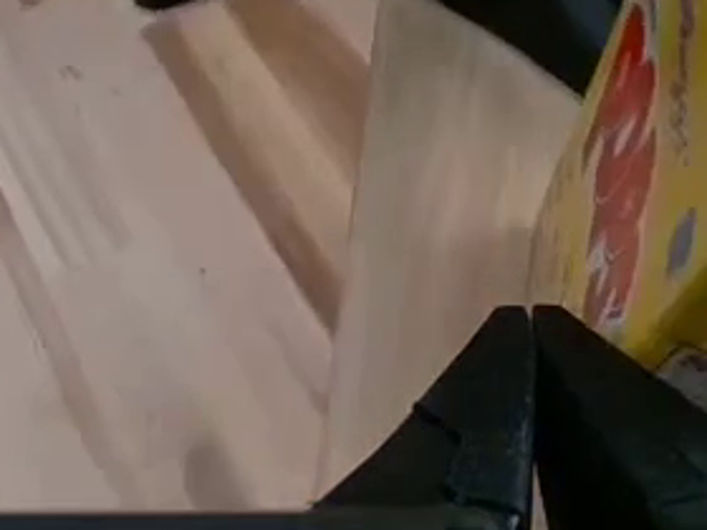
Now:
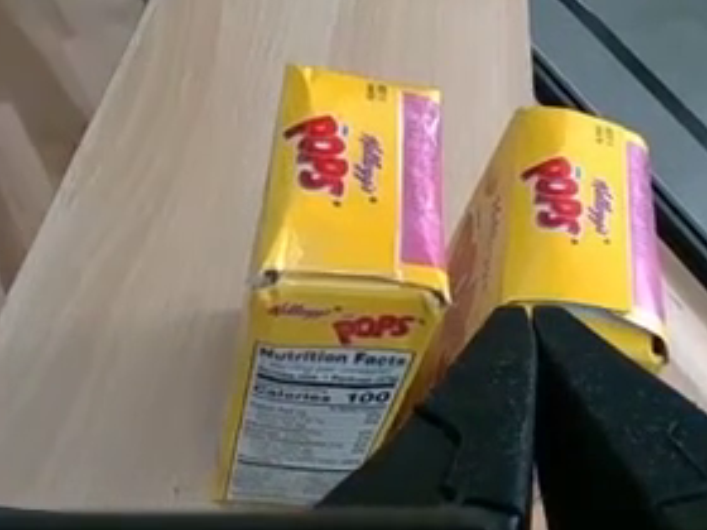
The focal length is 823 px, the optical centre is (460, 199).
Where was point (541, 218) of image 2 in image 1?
moved
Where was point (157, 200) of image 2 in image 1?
[495, 111]
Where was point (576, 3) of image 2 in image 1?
out of view
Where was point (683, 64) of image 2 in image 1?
out of view
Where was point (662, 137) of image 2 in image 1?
out of view
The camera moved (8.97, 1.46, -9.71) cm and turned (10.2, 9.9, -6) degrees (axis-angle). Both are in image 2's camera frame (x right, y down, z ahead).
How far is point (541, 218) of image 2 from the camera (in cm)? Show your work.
Match in image 1: it moved, so can't triangulate
Depth by eye ≈ 19.4 cm
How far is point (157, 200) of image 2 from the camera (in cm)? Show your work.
Match in image 1: (495, 111)
Lens distortion: small
Corrected for the turn = (495, 111) rotated by (-10.2, -9.9, 6) degrees = (354, 255)
Disparity in x = 354 - 157 = 197 px
Pixels from centre = 354 - 460 = -106 px
Depth = (focal length × move right - pixels from centre × move ahead) / disparity = (823 × 8.97 - (-106) × (-9.71)) / 197 = (7382.31 - 1029.26) / 197 = 6353.05 / 197 = 32.2 cm
